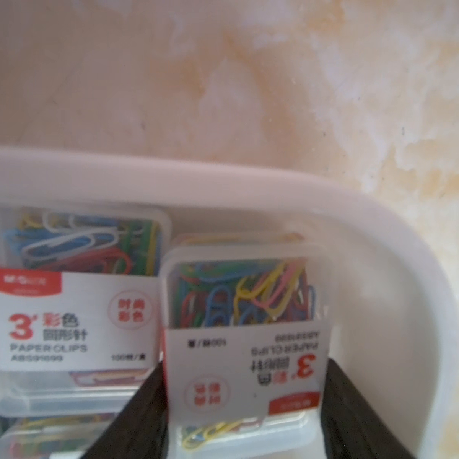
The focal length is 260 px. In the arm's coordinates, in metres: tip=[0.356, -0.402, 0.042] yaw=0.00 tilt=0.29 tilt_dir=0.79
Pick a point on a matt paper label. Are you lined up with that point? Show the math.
Matt paper label: pixel (244, 358)
Where the gripper would land: (245, 372)
Gap right in the picture: about -0.004 m
Gap up in the picture: about 0.020 m
Picture right, in the arm's axes = (cos(yaw), sin(yaw)) = (cos(0.00), sin(0.00)) = (1.000, 0.000)
Picture up, in the arm's axes = (-sin(yaw), cos(yaw)) = (0.000, 1.000)
Move = gap right * picture right + gap up * picture up = -0.004 * (1.000, 0.000) + 0.020 * (0.000, 1.000) = (-0.004, 0.020) m
Target = tip + move = (0.356, -0.402) + (-0.004, 0.020) = (0.352, -0.382) m
Length of the move = sqrt((-0.004)^2 + 0.020^2) = 0.02040 m
Lined up (within 0.02 m)? 0.02040 >= 0.02, so no
